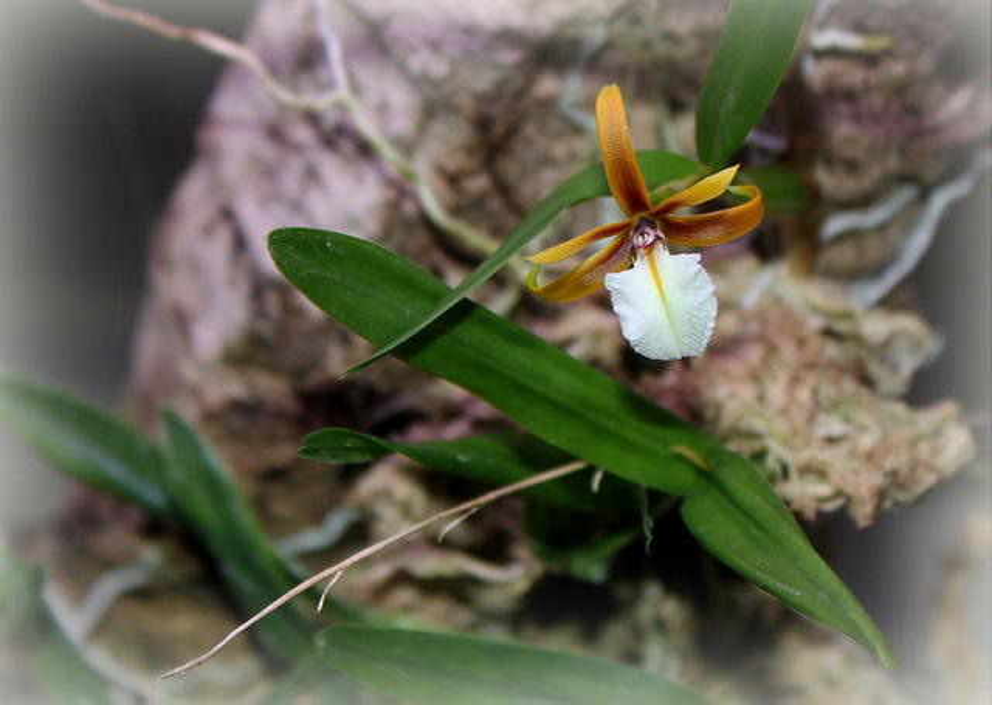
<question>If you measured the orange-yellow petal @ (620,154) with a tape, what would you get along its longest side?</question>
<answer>1.1 centimetres</answer>
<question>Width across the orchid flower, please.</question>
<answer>2.0 centimetres</answer>
